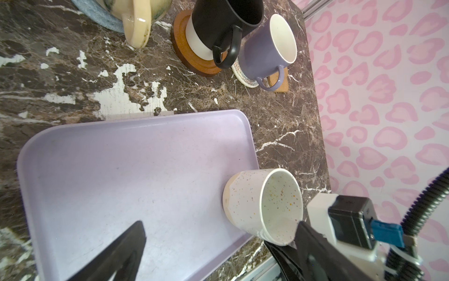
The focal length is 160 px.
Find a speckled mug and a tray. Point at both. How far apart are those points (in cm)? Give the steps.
Speckled mug: at (245, 206), depth ≈ 20.9 cm
Tray: at (121, 158), depth ≈ 19.2 cm
Difference in the image plane ≈ 16.6 cm
Depth difference = 20.9 - 19.2 = 1.7 cm
Total distance = sqrt(difference in the image plane^2 + depth difference^2) = sqrt(16.6^2 + 1.7^2) = 16.7 cm
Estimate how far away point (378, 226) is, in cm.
12.9
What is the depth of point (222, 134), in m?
0.29
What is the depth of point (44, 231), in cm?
14.6
